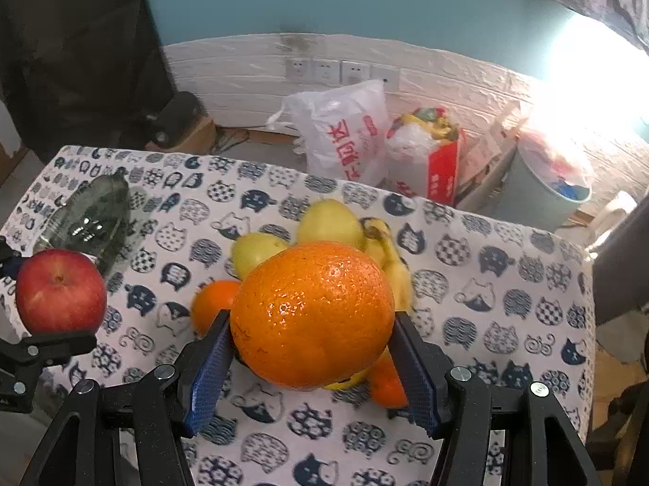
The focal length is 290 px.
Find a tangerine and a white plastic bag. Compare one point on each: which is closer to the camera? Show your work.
Tangerine: at (313, 316), depth ≈ 8.8 cm
White plastic bag: at (344, 123), depth ≈ 70.1 cm
Comparison: 8.8 < 70.1
Answer: tangerine
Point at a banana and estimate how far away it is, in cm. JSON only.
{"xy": [375, 229], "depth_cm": 27.9}
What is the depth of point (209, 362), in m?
0.08
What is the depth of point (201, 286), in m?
0.31
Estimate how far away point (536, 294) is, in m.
0.27
